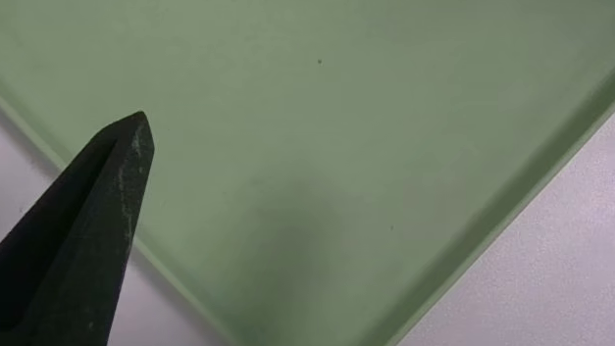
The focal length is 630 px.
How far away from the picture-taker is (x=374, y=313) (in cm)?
22.0

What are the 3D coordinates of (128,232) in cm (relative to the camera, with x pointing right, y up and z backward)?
(-3.1, -1.0, -11.1)

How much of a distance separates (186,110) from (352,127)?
0.058 meters

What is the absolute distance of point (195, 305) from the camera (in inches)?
8.25

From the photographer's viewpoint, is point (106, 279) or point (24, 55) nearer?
point (106, 279)

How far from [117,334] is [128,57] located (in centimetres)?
9.5

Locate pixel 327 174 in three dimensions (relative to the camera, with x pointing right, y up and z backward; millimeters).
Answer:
(7, -1, -223)

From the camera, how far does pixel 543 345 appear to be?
0.224 meters

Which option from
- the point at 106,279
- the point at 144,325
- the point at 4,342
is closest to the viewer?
the point at 4,342

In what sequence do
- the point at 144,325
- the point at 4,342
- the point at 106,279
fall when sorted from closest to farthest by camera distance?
the point at 4,342 < the point at 106,279 < the point at 144,325

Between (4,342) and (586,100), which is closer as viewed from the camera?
(4,342)

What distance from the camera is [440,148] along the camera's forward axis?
0.743 ft

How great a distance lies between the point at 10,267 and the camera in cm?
8.4

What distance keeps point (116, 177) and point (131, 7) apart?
0.140 meters

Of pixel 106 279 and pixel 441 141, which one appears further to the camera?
pixel 441 141

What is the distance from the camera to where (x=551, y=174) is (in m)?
0.222

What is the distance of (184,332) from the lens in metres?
0.217

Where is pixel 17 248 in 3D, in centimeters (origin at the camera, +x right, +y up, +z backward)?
(-3.8, -1.0, -8.6)

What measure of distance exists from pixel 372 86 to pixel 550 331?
0.359 ft

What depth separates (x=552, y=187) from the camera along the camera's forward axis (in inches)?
9.05

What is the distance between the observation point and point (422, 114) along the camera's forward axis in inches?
8.94

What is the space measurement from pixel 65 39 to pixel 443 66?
13.4 centimetres

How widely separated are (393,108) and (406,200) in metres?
0.033
